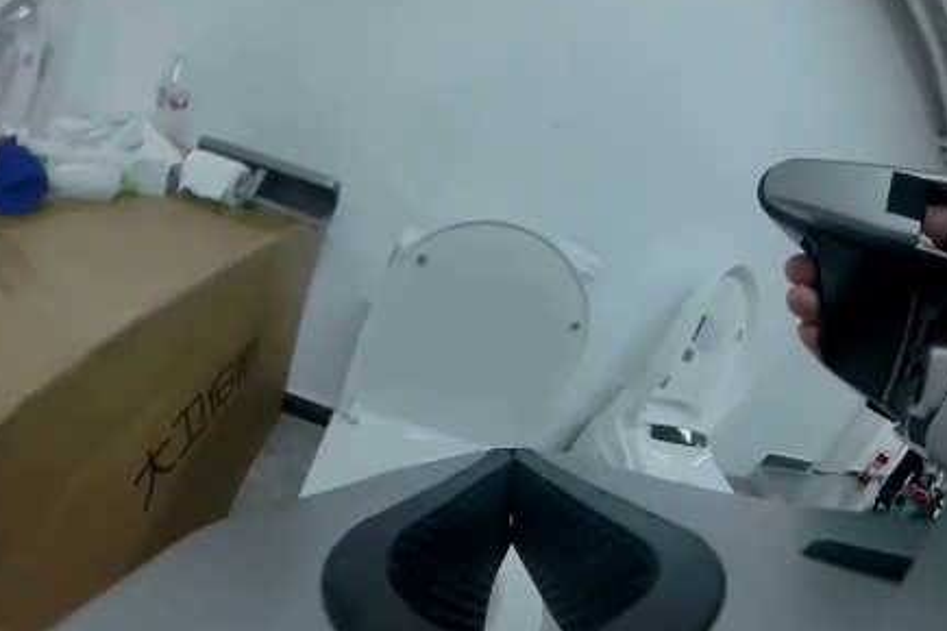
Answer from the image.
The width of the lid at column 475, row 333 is 35.1 cm.
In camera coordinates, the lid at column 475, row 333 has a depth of 52.0 cm.
